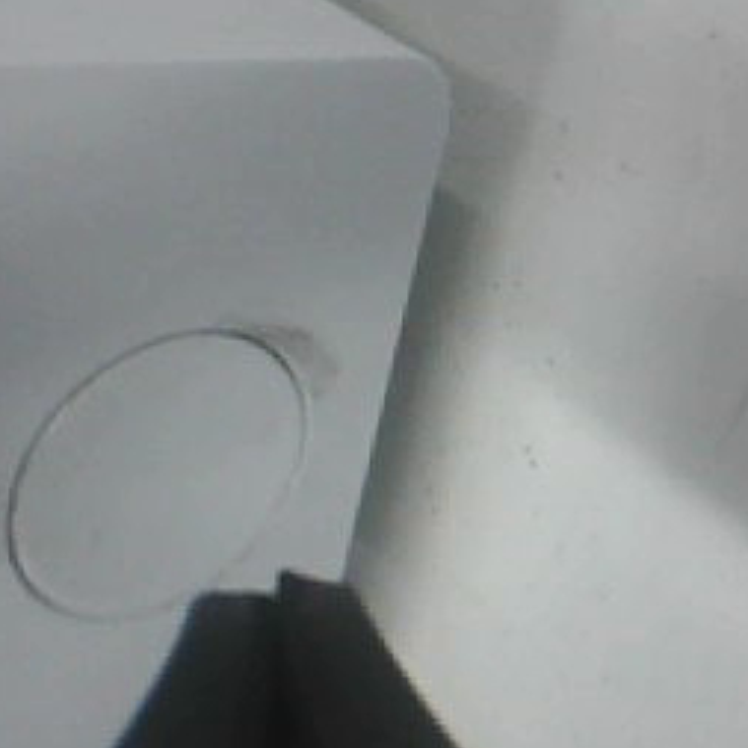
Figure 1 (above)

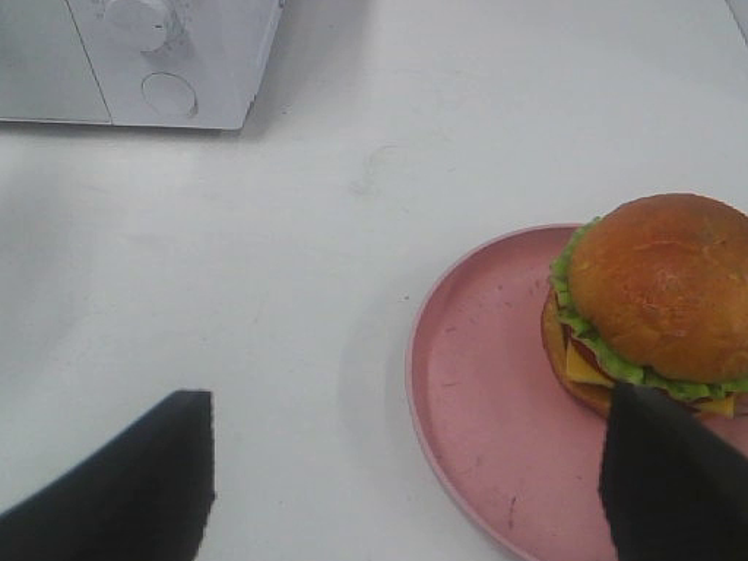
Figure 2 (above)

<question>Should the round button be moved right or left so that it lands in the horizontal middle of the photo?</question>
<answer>right</answer>
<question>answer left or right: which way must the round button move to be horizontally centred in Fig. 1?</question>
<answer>right</answer>
